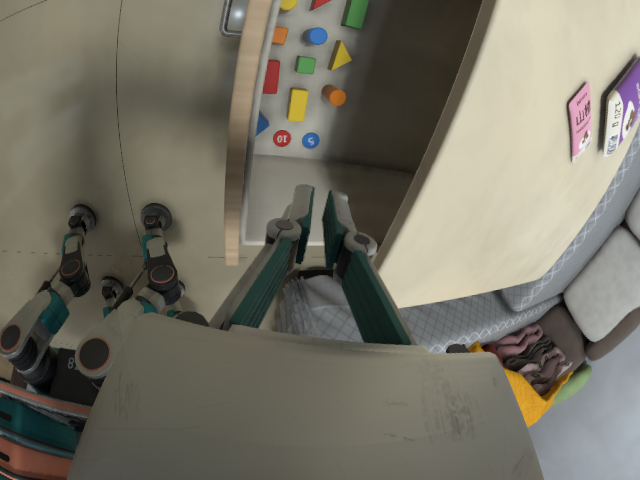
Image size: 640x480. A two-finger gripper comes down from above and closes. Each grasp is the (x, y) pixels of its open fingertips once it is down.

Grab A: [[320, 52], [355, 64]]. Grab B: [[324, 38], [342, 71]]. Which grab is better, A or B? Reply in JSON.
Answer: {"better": "A", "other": "blocked"}

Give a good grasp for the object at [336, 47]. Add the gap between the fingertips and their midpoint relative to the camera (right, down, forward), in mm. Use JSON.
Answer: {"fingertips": [[328, 73], [340, 37]], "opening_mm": 71, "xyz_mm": [25, -324, 382]}

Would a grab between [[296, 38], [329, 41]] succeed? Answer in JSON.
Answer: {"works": true}

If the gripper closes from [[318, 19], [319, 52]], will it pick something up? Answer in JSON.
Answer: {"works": true}

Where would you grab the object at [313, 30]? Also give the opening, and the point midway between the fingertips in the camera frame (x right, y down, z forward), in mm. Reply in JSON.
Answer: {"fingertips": [[312, 22], [314, 50]], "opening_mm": 49, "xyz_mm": [-11, -328, 334]}

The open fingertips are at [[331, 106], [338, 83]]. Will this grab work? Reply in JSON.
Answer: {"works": true}

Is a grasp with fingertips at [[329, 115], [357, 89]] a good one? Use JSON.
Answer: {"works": false, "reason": "slips"}

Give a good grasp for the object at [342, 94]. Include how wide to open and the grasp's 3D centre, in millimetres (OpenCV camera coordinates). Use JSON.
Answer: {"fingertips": [[324, 105], [341, 83]], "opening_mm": 51, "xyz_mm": [22, -256, 414]}

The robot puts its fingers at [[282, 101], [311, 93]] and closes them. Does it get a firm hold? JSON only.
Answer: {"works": true}

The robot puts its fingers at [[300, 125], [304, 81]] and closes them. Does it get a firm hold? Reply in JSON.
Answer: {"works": true}

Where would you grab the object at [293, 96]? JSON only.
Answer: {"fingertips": [[281, 101], [309, 104]]}

